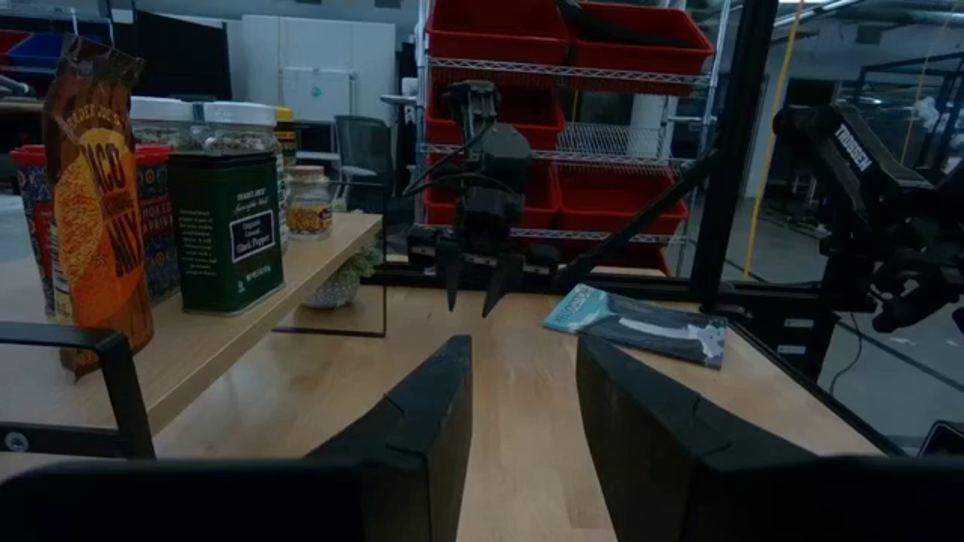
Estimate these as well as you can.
How far is the jar at x=309, y=208 from my fingertips (cm)?
34 cm
Left or right: where is the packet at x=101, y=300 relative to the jaws?
Left
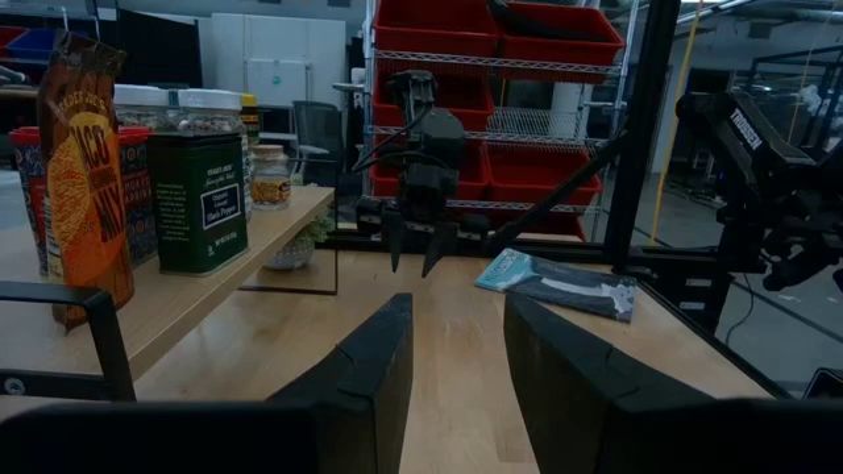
How far is the packet at x=88, y=262 from my fingertips (cm)?
18 cm
Left or right: where is the jar at x=270, y=182 relative to the jaws?
Left
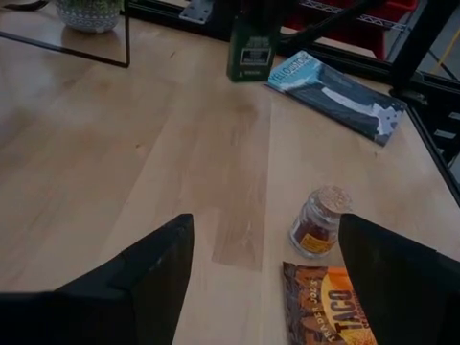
How far is the jar at x=312, y=233 from my fingertips (cm)?
16 cm
Left or right: where is the crinkled orange packet at x=326, y=316 relative to the jaws?
Right
